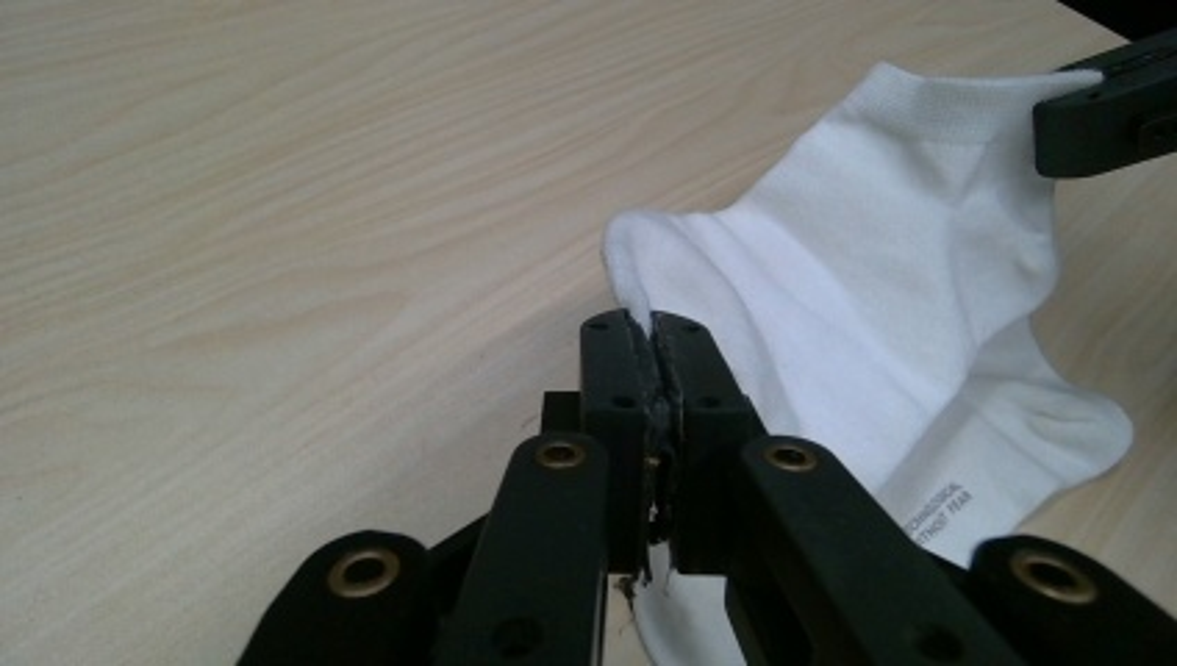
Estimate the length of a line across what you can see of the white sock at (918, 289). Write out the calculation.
Physical size ≈ 13.6 cm
Edges: (821, 122), (1040, 498)
Size in the image = √((1040 - 821)² + (498 - 122)²) = 435 px
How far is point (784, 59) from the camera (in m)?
0.318
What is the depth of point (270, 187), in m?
0.211
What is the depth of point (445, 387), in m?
0.179
